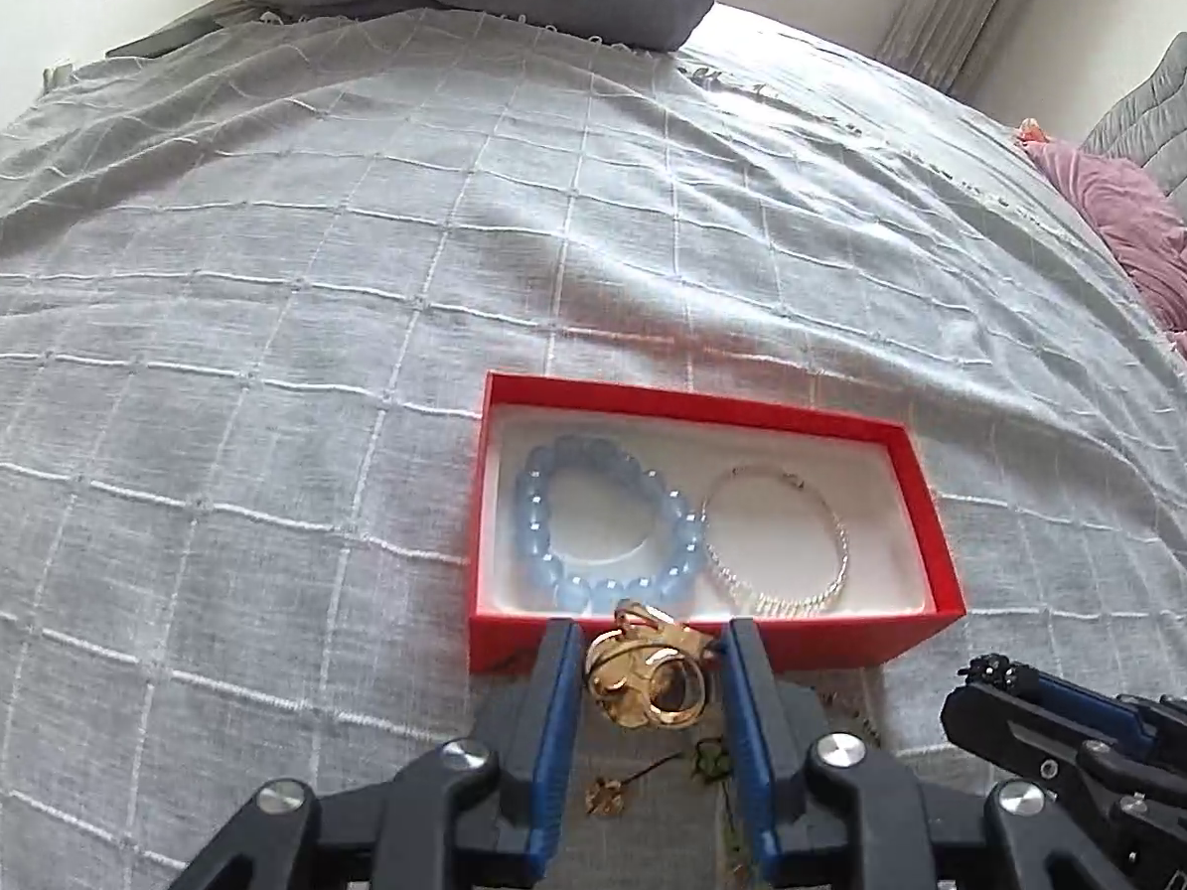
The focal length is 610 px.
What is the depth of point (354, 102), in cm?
39.0
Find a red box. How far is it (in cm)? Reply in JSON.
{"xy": [830, 638], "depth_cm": 20.5}
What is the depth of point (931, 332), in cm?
42.1
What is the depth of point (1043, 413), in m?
0.379
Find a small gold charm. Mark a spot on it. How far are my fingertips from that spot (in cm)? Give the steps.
Where the fingertips would meet: pixel (647, 646), depth ≈ 13.1 cm
Small gold charm: pixel (649, 665), depth ≈ 11.9 cm
Ahead = object depth - fingertip depth = 11.9 - 13.1 = -1.2 cm
Right of the fingertips ≈ 0.0 cm
Down from the fingertips ≈ 0.1 cm
Total distance = sqrt(ahead^2 + right^2 + down^2) = sqrt((-1.2)^2 + 0.0^2 + 0.1^2) = 1.2 cm
